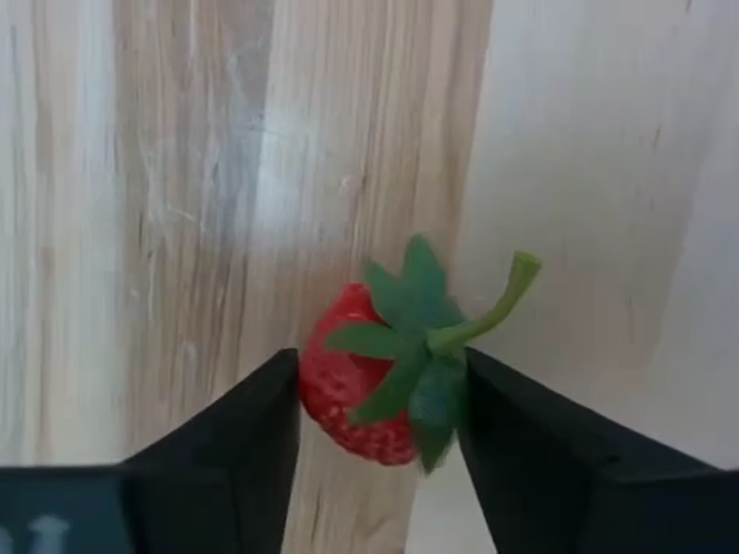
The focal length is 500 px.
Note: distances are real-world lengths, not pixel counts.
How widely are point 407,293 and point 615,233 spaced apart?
0.142ft

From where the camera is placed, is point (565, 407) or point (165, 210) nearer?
point (565, 407)

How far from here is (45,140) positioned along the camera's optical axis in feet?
0.358

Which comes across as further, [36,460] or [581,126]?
[36,460]

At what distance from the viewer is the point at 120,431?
0.119m

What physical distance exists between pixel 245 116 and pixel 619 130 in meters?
0.075

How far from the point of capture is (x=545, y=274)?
0.348 feet

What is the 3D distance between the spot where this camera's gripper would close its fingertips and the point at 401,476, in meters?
0.027

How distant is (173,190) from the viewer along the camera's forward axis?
10.9cm

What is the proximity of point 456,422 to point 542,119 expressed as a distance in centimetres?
6.1

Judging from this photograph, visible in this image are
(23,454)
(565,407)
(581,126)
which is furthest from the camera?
(23,454)

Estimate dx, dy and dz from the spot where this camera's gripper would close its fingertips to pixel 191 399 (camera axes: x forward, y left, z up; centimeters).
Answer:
(0.6, 4.4, -0.9)

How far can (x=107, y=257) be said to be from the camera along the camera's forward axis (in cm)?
11.2

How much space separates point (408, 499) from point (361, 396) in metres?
0.040

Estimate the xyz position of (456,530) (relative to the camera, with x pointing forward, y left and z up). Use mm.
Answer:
(116, -20, -59)

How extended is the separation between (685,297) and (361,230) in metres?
0.067

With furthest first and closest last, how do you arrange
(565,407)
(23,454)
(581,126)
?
(23,454)
(581,126)
(565,407)

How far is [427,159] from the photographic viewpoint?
104 millimetres

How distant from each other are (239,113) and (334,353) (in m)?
0.055

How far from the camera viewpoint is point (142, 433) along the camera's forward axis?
118 millimetres

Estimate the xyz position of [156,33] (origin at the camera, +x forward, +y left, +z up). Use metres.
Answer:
(0.104, 0.046, 0.053)

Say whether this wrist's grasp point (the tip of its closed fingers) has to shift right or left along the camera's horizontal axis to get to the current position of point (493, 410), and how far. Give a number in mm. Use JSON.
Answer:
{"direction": "right", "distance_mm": 20}

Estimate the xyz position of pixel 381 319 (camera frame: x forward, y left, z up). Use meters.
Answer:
(0.098, -0.002, -0.008)

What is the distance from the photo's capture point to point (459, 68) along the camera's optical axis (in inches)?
3.98

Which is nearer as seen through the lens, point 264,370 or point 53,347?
point 264,370

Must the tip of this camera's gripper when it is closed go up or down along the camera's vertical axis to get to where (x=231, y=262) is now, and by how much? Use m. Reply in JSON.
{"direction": "up", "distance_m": 0.024}

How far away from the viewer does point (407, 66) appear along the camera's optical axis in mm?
102
